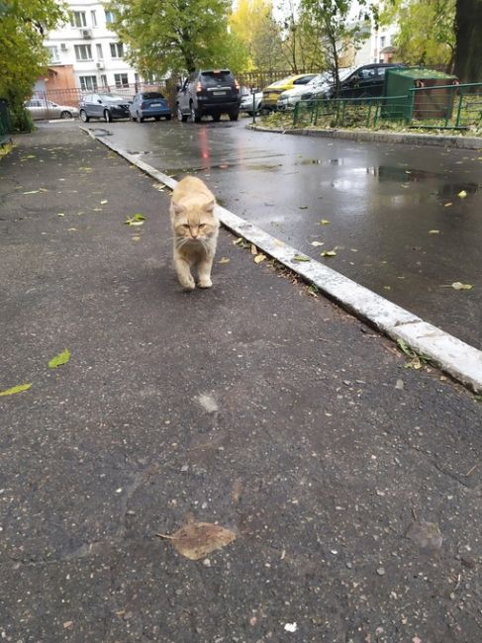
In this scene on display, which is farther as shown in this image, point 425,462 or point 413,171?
point 413,171

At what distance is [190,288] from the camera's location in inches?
154

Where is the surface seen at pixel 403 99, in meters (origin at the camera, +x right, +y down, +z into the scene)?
(5.14, -7.03, 14.54)

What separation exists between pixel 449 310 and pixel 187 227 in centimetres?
208

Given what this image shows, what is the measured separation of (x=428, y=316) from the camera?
3373mm

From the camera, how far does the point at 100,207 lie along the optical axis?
7.49 meters

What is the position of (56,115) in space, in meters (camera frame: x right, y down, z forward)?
(-17.03, -19.09, 42.50)

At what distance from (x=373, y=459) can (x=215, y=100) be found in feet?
84.4

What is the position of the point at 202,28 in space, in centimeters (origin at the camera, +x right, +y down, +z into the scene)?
(-253, -1924, 3012)

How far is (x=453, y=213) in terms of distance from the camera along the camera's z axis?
604 cm

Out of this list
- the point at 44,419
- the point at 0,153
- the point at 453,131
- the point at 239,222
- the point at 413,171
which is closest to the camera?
the point at 44,419

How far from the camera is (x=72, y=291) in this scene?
4113mm

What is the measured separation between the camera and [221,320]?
344 centimetres

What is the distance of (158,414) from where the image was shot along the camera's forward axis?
243 cm

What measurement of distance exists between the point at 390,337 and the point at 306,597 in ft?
6.13

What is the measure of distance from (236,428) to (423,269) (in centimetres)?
283

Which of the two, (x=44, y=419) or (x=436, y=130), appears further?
(x=436, y=130)

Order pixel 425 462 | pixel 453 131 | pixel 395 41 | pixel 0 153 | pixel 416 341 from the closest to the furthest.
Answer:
1. pixel 425 462
2. pixel 416 341
3. pixel 453 131
4. pixel 0 153
5. pixel 395 41

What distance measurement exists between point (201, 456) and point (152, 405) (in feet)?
1.66

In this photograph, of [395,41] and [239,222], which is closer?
[239,222]

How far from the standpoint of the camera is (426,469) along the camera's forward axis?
6.59 feet

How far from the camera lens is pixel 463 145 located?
11438mm

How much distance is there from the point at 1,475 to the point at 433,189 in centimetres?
743
